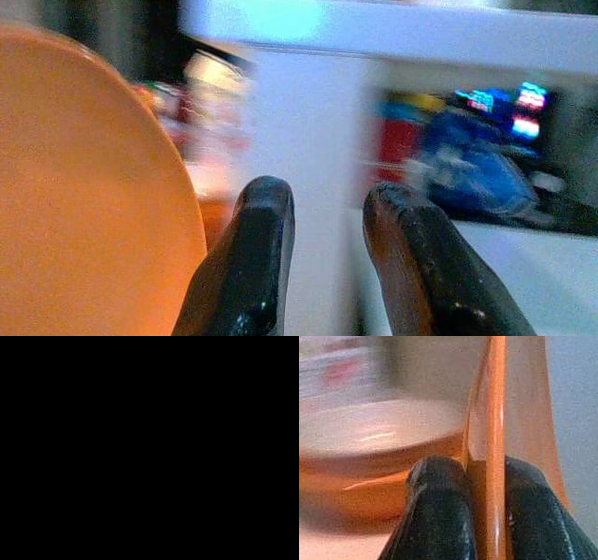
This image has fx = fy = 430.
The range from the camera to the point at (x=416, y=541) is 2.5 inches.
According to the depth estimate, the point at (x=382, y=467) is 11.8 inches from the camera.
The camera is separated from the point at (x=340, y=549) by 12.1 inches.
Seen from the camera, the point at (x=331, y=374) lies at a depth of 21.1 inches.
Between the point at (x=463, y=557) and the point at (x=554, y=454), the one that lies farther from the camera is the point at (x=554, y=454).
